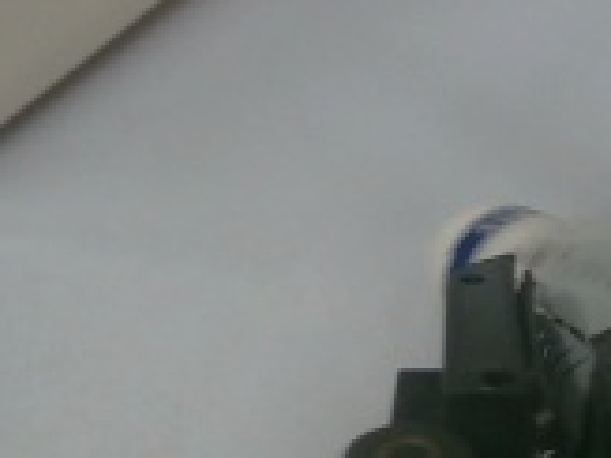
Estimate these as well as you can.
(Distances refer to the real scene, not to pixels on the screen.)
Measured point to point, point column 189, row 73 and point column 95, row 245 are 0.050 m apart.
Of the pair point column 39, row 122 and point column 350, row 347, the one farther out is point column 39, row 122.
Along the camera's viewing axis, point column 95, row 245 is 0.196 m out.
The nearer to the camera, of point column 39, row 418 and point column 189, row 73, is point column 39, row 418.
